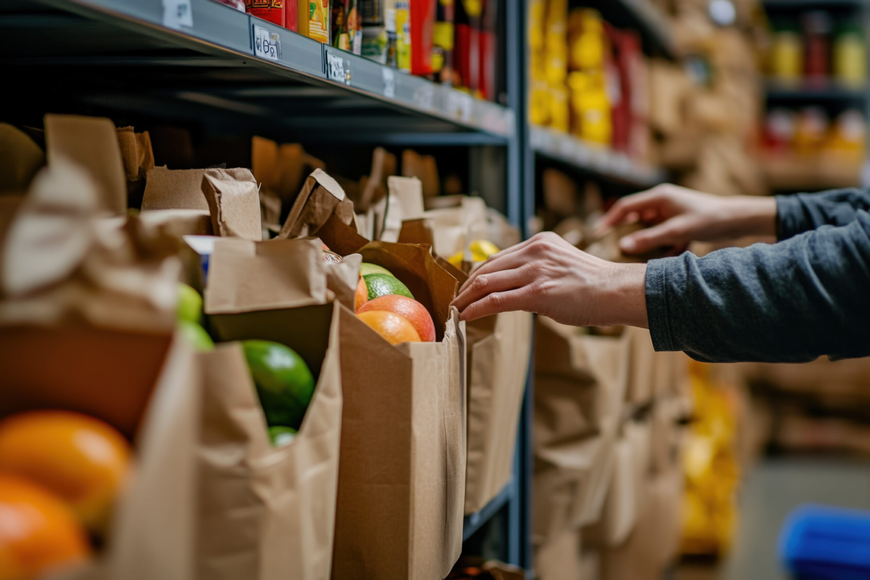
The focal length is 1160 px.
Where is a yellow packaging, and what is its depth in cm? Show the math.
Position in the image: (591, 107)
Endpoints: (583, 72), (598, 142)
Size in pixels = √((598 − 583)² + (142 − 72)²) = 72 px
Real size ≈ 14.3 cm
Distance = focal length × real size ÷ size in pixels = 1160 × 14.3 ÷ 72 = 230.4 cm
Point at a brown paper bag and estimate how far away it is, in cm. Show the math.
Position in the image: (574, 424)
Endpoints: (564, 530), (583, 332)
Size in pixels = √((583 − 564)² + (530 − 332)²) = 199 px
Real size ≈ 29.4 cm
Distance = focal length × real size ÷ size in pixels = 1160 × 29.4 ÷ 199 = 171.4 cm
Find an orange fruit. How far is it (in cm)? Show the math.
Position in the image: (405, 312)
Endpoints: (369, 300), (434, 328)
Size in pixels = √((434 − 369)² + (328 − 300)²) = 71 px
Real size ≈ 7.6 cm
Distance = focal length × real size ÷ size in pixels = 1160 × 7.6 ÷ 71 = 124.2 cm
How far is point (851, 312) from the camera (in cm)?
137.0
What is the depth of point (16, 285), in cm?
86.2
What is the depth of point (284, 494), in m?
0.992
